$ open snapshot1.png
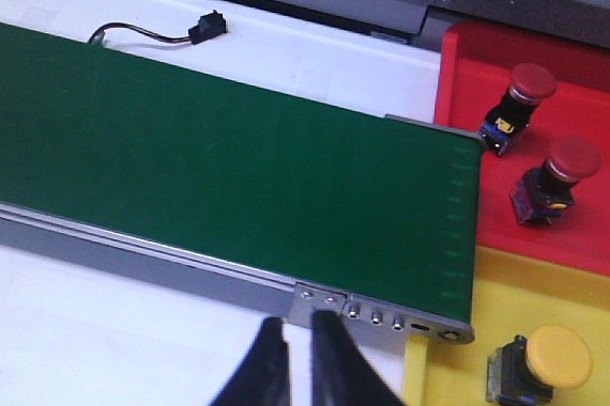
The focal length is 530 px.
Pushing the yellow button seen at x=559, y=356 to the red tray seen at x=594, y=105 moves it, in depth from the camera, farther
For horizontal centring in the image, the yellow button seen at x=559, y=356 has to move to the left.
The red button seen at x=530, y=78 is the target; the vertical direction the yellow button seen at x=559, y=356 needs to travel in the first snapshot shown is up.
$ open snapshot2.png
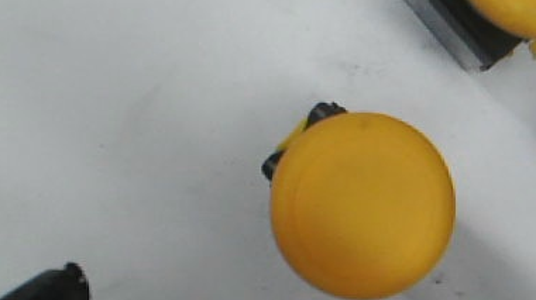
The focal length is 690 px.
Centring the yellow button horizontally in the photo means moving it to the left.
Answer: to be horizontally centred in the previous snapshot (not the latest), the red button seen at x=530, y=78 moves left.
